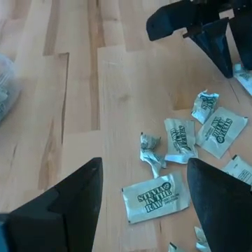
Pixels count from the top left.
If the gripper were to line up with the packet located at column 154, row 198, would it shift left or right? right
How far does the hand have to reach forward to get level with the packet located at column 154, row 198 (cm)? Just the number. 7.7
